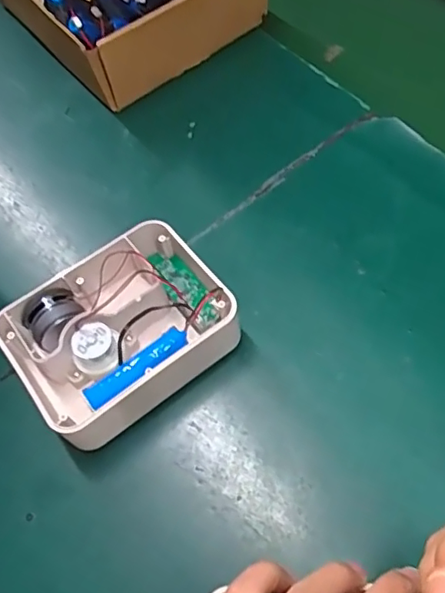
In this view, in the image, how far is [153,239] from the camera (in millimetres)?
398

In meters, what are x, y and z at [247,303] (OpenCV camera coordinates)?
(0.018, 0.005, 0.393)

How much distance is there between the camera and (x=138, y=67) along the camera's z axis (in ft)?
1.574

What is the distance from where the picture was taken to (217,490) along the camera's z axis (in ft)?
1.118

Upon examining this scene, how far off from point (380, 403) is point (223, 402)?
0.099 m

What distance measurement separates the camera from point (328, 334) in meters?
0.382

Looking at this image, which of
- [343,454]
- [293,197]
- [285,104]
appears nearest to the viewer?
[343,454]

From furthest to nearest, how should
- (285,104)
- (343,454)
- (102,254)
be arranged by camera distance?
(285,104), (102,254), (343,454)

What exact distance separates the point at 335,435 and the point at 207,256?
0.499ft

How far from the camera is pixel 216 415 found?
0.364 meters

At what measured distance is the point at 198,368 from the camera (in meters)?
0.365

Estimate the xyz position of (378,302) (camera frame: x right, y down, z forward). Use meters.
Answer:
(0.108, 0.004, 0.391)

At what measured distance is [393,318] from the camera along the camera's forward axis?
384 millimetres

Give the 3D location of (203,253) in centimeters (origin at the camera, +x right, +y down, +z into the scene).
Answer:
(-1.3, -3.1, 41.5)

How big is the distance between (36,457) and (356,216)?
273 mm

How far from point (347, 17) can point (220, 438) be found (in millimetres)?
407

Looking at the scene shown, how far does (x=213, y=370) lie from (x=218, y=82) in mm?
273

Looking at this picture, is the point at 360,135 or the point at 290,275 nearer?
the point at 290,275

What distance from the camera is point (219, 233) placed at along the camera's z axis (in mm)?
429

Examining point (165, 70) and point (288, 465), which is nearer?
point (288, 465)

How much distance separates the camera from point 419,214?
0.415m

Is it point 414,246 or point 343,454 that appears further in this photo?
point 414,246

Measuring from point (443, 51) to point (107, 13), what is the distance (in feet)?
0.963
